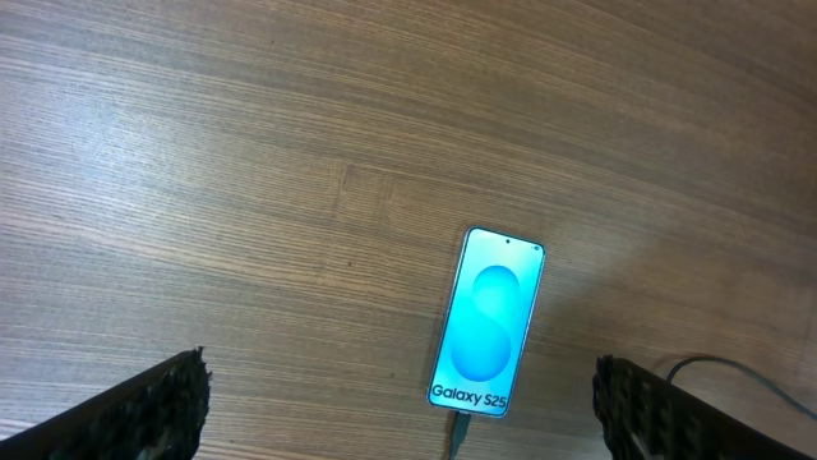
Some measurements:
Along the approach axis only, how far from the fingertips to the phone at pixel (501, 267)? 218 millimeters
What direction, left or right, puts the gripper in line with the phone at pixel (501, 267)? Right
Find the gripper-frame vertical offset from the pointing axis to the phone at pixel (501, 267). Down 102 millimeters
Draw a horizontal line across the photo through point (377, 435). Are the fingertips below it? No
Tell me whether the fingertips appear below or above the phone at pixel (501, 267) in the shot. Below
